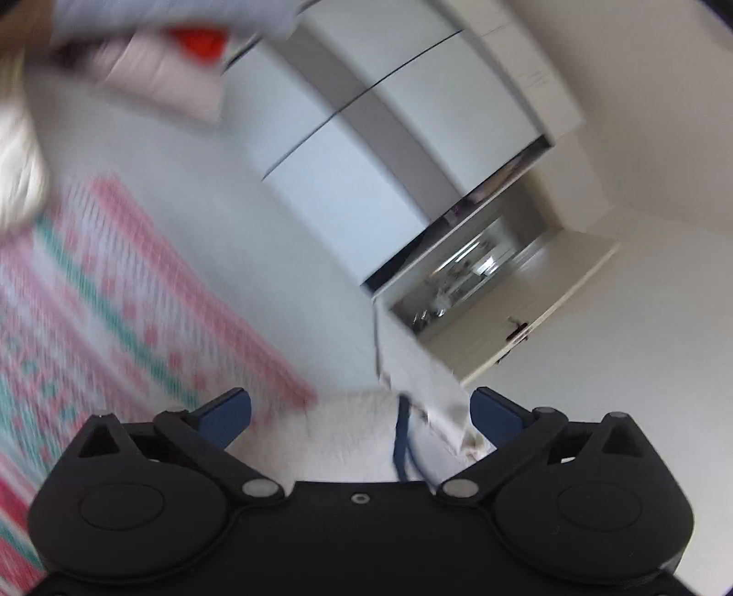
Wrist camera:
How far away does the spot at pixel (570, 385) sit from the point where this was shot, in millimeters? Answer: 1558
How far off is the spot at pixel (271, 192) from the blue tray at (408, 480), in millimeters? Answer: Blue tray not visible
I'd like to know which is nearer the camera: the bed at (193, 220) or the spot at pixel (182, 164). Answer: bed at (193, 220)
Estimate depth: the spot at pixel (372, 328). Give it in millimeters. Answer: 947
